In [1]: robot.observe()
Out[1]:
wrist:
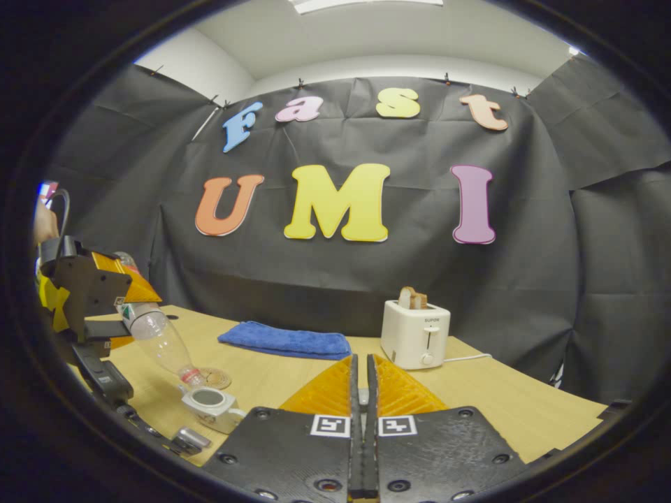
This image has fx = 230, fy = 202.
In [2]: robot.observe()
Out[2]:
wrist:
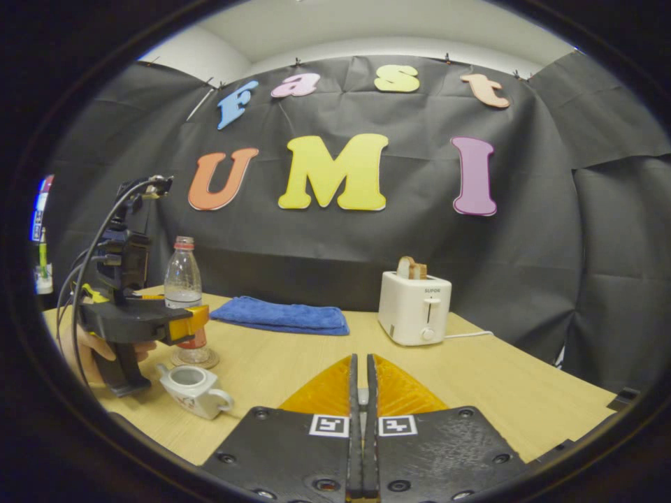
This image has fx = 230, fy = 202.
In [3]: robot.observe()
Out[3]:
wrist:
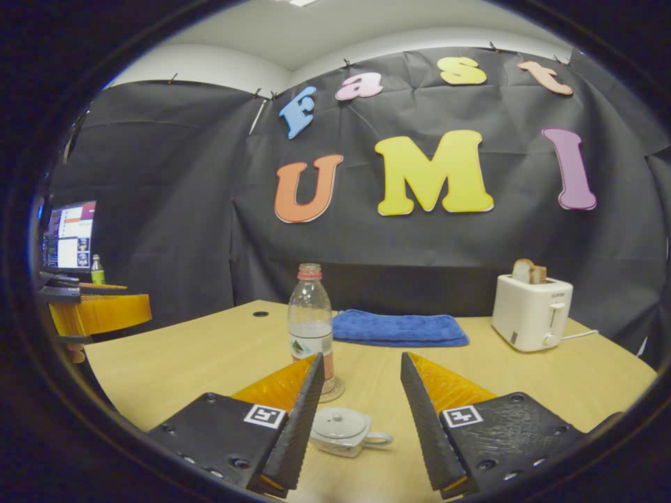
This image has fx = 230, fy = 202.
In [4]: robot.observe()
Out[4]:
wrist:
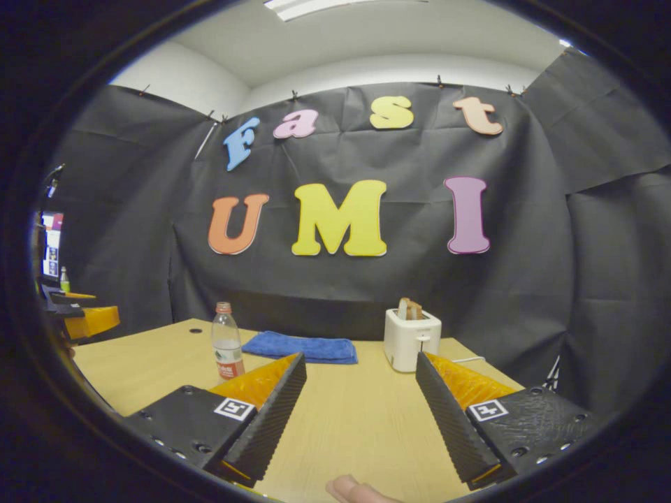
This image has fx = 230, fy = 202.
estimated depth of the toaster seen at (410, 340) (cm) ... 48.3
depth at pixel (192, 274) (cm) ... 91.3
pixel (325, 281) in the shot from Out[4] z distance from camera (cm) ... 77.1
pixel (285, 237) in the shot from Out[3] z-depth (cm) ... 82.6
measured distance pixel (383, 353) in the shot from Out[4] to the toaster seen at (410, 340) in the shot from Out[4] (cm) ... 19.6
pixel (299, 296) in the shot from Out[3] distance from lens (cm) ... 27.7
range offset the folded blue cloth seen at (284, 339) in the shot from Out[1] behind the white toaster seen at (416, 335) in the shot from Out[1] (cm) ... 14.4
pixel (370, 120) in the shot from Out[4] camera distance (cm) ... 83.5
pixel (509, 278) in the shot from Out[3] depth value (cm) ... 41.5
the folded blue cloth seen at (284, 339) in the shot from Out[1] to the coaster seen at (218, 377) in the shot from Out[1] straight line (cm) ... 25.8
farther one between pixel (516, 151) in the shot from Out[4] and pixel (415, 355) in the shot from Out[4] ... pixel (516, 151) in the shot from Out[4]
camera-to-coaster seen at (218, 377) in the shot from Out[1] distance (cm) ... 32.6
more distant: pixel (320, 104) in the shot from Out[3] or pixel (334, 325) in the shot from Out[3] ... pixel (320, 104) in the shot from Out[3]
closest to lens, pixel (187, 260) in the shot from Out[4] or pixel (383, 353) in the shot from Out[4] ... pixel (383, 353) in the shot from Out[4]
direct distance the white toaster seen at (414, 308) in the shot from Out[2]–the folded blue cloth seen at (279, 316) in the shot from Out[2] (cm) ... 32.8
